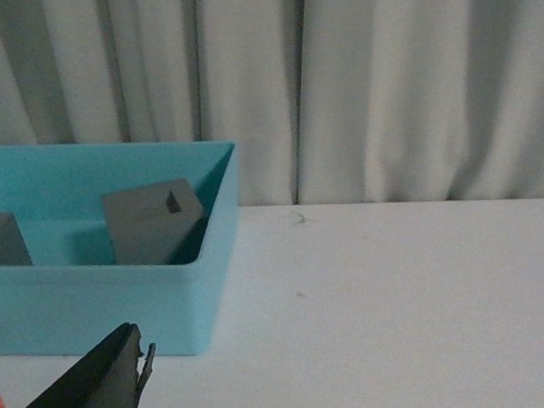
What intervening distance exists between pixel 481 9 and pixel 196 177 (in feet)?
1.19

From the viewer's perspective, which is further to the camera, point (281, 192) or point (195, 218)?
point (281, 192)

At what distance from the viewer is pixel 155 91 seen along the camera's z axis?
582mm

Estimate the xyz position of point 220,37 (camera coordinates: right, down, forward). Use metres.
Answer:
(-0.054, -0.175, 0.546)

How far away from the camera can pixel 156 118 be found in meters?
0.60

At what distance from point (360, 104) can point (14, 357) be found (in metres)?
0.43

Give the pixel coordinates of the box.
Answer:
(40, 303)

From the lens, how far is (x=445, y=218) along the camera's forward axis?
0.63 m

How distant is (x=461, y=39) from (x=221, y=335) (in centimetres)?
40.3

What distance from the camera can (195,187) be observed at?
24.28 inches

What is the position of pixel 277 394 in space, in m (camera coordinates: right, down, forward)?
(0.004, 0.153, 0.413)

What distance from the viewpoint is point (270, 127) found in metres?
0.61

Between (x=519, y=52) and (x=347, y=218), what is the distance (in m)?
0.27

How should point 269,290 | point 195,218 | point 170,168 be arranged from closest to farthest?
point 195,218, point 269,290, point 170,168

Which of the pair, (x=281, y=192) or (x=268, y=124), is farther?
(x=281, y=192)

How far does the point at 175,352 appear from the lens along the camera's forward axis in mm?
449

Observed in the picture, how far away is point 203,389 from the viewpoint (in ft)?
1.38

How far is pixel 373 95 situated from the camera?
22.49 inches
